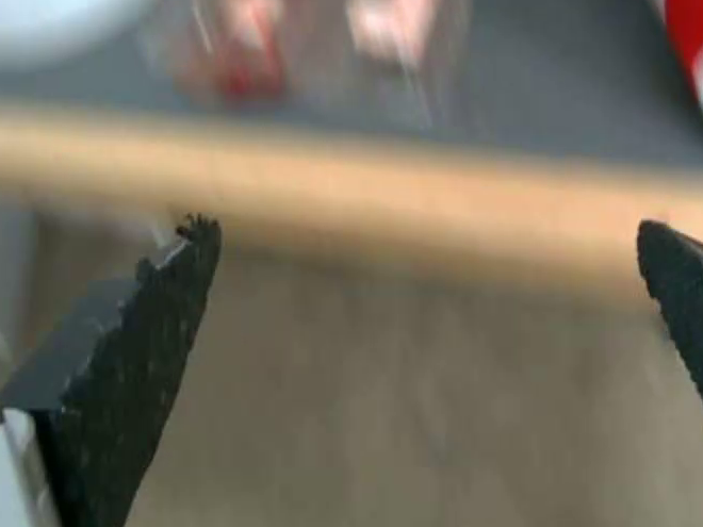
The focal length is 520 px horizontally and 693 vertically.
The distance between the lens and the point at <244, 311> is 51.5 in.
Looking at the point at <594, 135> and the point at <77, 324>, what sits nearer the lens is the point at <77, 324>.
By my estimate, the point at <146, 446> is 3.8 in from the camera.
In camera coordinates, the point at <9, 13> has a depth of 16.2 in.
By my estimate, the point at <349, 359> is 46.6 in from the camera.
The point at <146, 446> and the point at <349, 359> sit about 43.1 in from each other.
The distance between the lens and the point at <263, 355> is 48.3 in.
